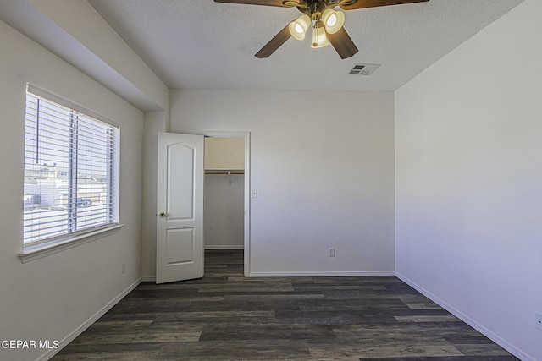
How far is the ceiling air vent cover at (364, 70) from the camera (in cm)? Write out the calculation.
Edges: (348, 73), (380, 64)
Real span ≈ 39.2 cm
Span in the image = sqrt((380 - 348)^2 + (73 - 64)^2) = 33 px
Focal length ≈ 260 px
Distance from the camera = focal length * real span / span in the image = 260 * 39.2 / 33 = 308.8 cm
